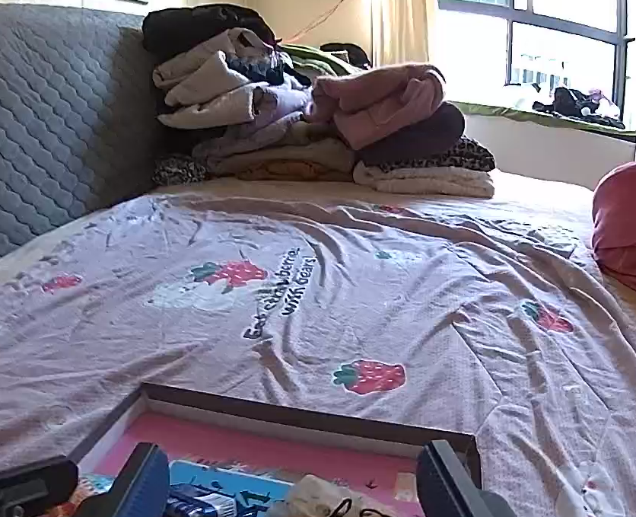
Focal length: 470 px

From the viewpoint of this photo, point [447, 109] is 1.18 m away.
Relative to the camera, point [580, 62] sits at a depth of 2.88 m.
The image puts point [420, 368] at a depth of 0.48 m.
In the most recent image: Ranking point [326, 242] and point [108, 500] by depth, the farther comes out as point [326, 242].
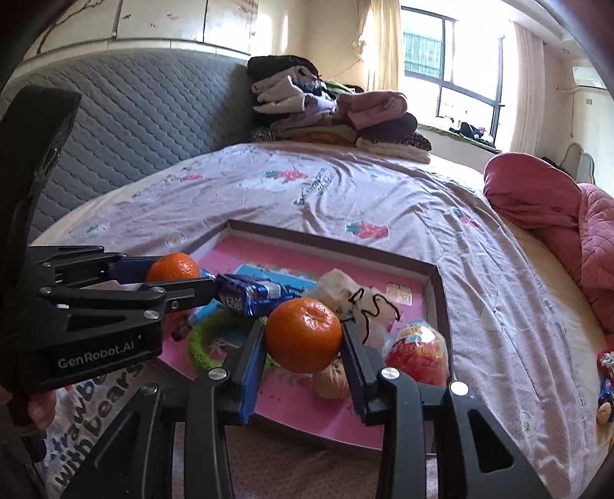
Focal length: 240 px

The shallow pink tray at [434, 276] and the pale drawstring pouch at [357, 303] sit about 0.13 m from each other.
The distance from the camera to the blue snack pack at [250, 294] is 0.19 m.
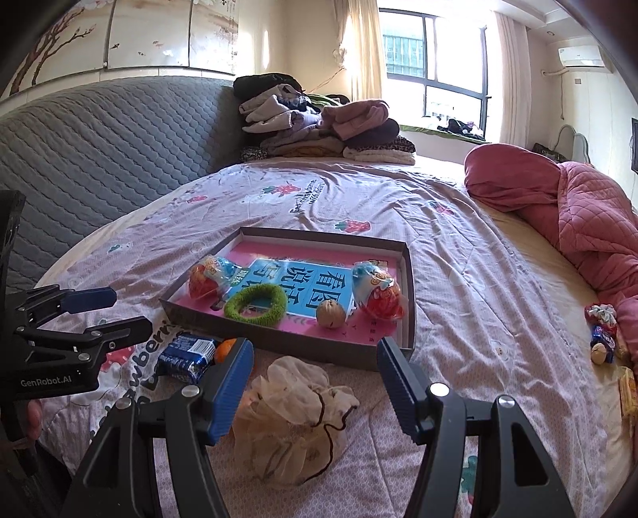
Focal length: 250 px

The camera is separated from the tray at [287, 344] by 0.23 m.
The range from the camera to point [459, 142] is 2.14 m.
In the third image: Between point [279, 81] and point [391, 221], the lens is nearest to point [391, 221].
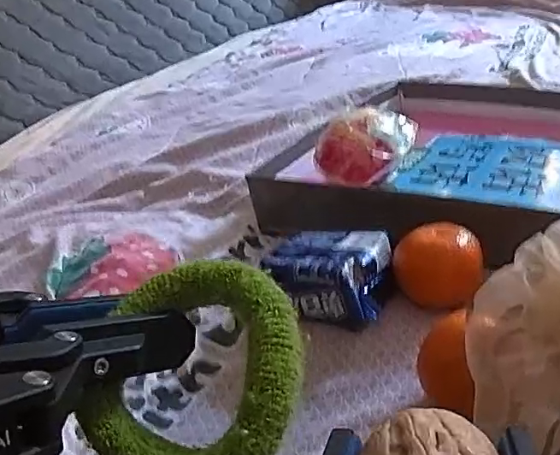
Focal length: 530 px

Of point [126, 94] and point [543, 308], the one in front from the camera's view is point [543, 308].
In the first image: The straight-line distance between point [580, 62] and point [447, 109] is 2.58 m.
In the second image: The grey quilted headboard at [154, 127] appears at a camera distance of 0.63 m.
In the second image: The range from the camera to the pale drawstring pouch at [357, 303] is 0.19 m.
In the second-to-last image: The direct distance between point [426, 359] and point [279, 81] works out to 1.60 m.
